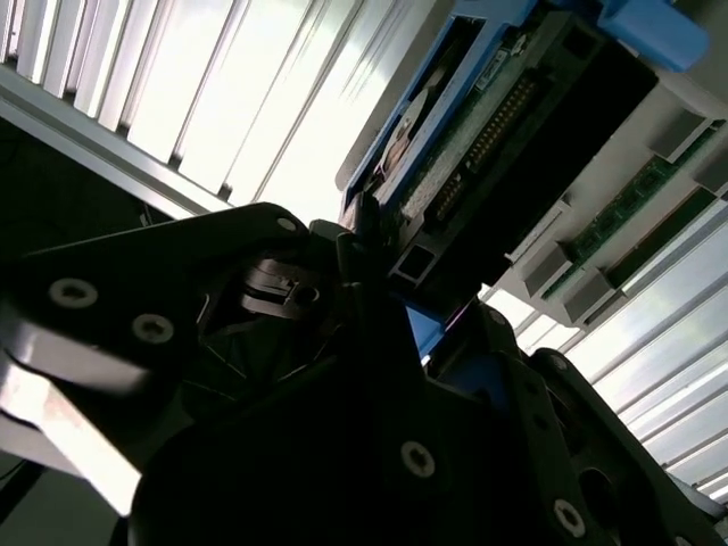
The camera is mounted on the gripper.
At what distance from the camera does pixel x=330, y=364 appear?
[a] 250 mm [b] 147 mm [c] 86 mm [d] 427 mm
c
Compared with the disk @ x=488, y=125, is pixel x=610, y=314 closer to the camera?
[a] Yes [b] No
b
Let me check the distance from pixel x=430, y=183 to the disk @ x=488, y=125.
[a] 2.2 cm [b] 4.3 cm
a
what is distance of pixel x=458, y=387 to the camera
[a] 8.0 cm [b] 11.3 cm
b
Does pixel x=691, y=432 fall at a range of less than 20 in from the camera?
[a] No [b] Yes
b
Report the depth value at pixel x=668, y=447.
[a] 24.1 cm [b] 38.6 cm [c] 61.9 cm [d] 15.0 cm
b
